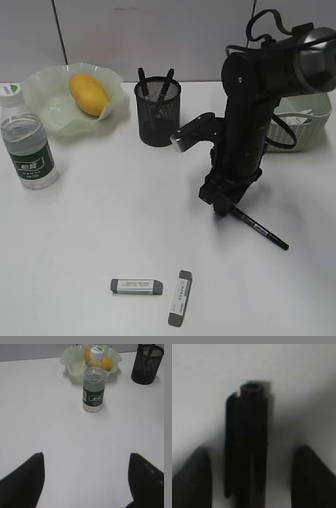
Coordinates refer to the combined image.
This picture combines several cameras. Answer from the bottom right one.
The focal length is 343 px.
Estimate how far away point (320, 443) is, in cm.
10.9
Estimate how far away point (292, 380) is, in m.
0.101
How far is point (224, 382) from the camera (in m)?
0.102
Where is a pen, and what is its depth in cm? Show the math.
Pixel: (246, 479)
Opposite edges: (224, 480), (266, 483)
Span in pixels = √((266 − 224)² + (483 − 480)²) = 42 px
True span ≈ 1.4 cm
Depth = focal length × true span ÷ span in pixels = 343 × 1.4 ÷ 42 = 11.4 cm
